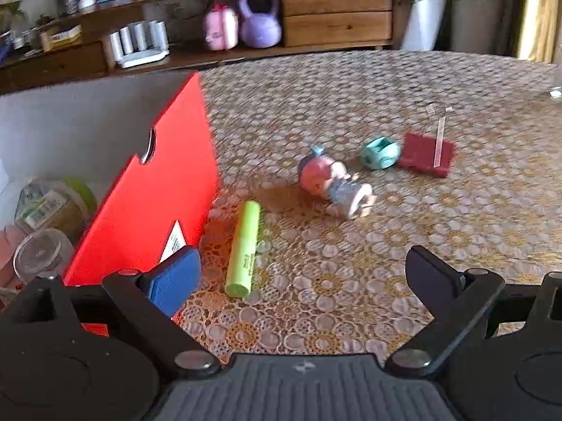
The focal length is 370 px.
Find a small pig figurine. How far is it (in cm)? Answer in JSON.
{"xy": [335, 185], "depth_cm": 28.3}
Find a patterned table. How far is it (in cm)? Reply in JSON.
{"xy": [481, 243], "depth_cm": 25.4}
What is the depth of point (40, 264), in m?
0.17
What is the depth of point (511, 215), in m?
0.28
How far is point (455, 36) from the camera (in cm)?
175.4
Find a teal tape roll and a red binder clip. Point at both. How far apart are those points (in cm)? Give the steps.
Teal tape roll: pixel (379, 152), depth ≈ 32.6 cm
Red binder clip: pixel (424, 154), depth ≈ 33.0 cm
Difference across the image ≈ 4.4 cm
Depth difference = 33.0 − 32.6 = 0.4 cm
Straight-line distance = √(difference across the image² + depth difference²) = √(4.4² + 0.4²) = 4.4 cm
